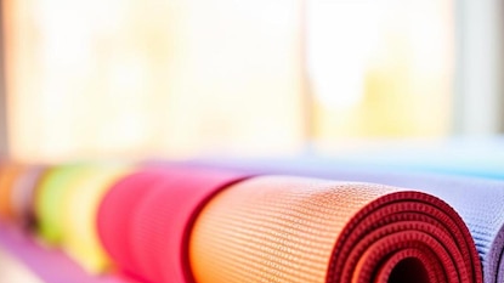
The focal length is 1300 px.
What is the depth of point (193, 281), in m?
1.067
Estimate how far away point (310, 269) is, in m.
0.827
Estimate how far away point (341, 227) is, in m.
0.813
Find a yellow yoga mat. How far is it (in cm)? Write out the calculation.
Pixel: (86, 215)
Opposite edges: (81, 266), (92, 170)
Apparent size = sqrt((92 - 81)^2 + (266 - 170)^2) = 97 px
Real size: about 11.3 cm
Distance from the camera = focal length * real size / apparent size = 1300 * 11.3 / 97 = 151.4 cm
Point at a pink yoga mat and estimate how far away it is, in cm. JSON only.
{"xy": [158, 227], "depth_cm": 113.5}
